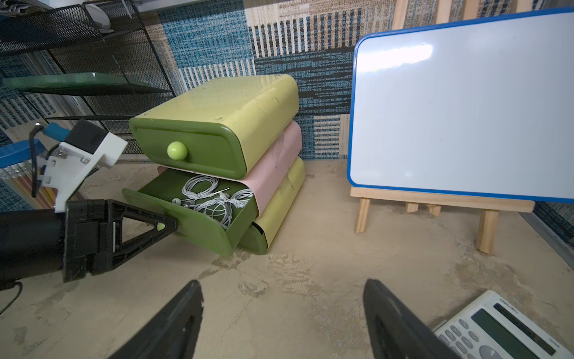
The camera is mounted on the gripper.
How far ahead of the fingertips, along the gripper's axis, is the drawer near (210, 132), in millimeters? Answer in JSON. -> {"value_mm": 173}
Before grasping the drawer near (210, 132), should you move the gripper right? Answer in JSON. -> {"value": false}
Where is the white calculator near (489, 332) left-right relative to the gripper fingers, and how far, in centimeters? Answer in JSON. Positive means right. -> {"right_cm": 23.3}
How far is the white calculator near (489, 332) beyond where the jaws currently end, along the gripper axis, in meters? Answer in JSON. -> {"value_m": 0.071}
